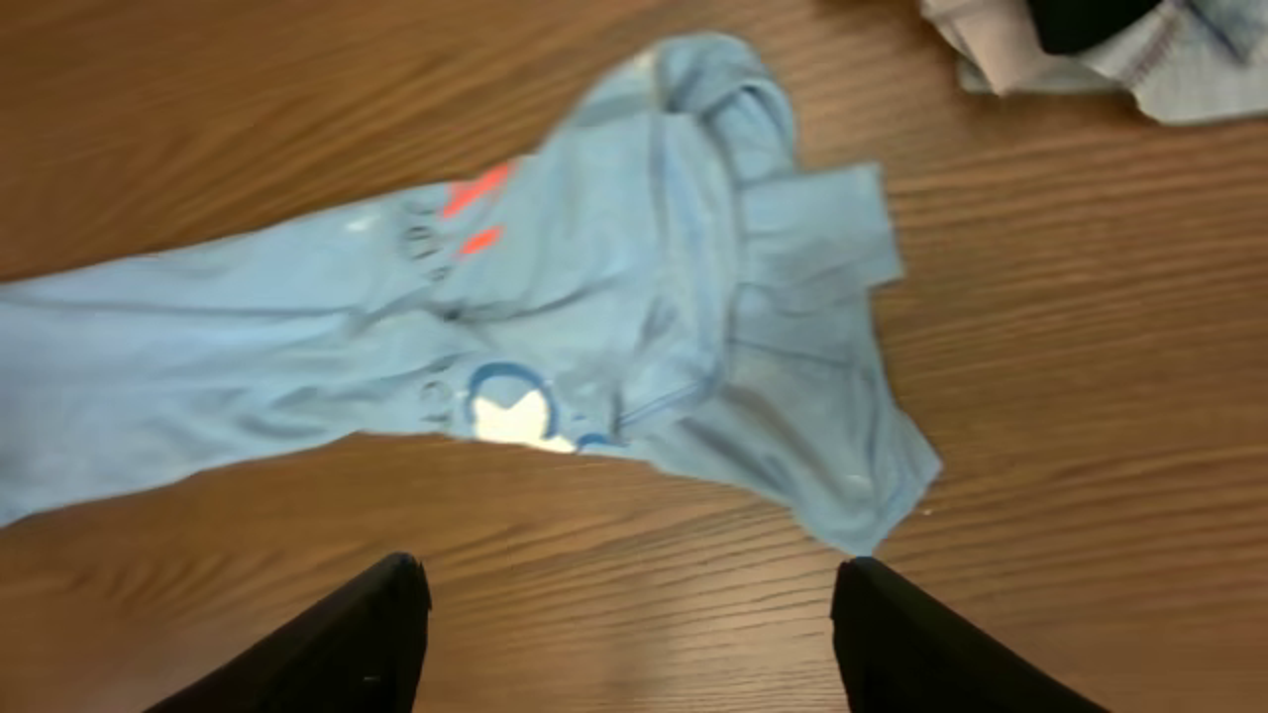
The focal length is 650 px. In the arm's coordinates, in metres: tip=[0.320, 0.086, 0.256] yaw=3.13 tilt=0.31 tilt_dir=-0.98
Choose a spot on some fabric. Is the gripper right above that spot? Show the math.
Fabric: at (597, 300)
Where the gripper would land: (714, 338)
Error right in the image ≈ -0.062 m
Error up in the image ≈ 0.019 m
Image right, in the arm's axes = (cos(yaw), sin(yaw)) = (cos(3.13), sin(3.13)) = (-1.000, 0.012)
Image up, in the arm's axes = (-sin(yaw), cos(yaw)) = (-0.012, -1.000)
Move = error right * image right + error up * image up = -0.062 * (-1.000, 0.012) + 0.019 * (-0.012, -1.000) = (0.062, -0.020) m
Target = tip + move = (0.320, 0.086) + (0.062, -0.020) = (0.382, 0.066) m
Length of the move = sqrt(0.062^2 + (-0.020)^2) = 0.065 m
Lined up (within 0.02 m)? 0.065 >= 0.02, so no
